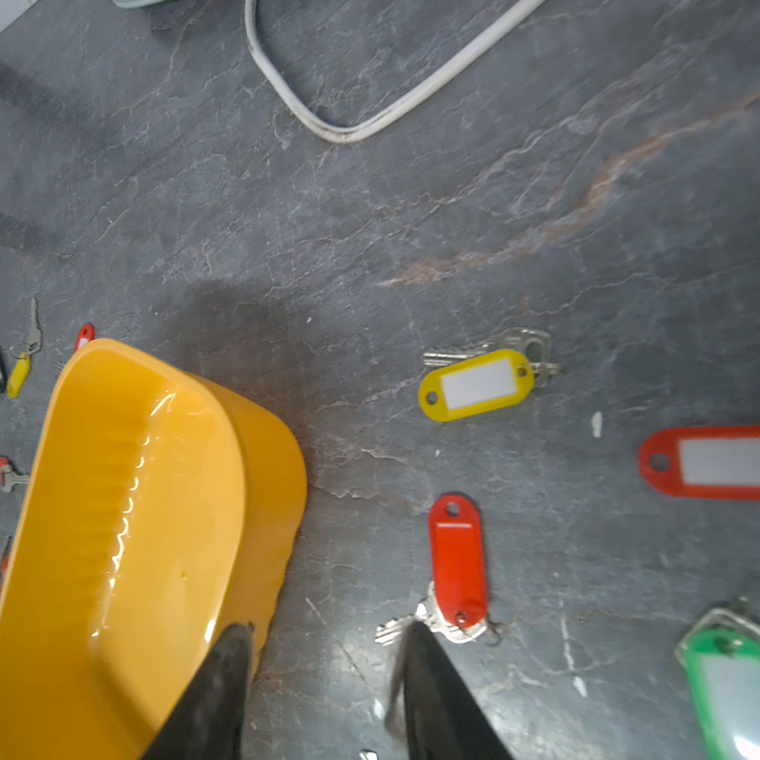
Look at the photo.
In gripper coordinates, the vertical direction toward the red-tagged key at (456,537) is down.
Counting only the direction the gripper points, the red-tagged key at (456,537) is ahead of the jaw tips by 77 millimetres.
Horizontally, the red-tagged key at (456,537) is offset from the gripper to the right.
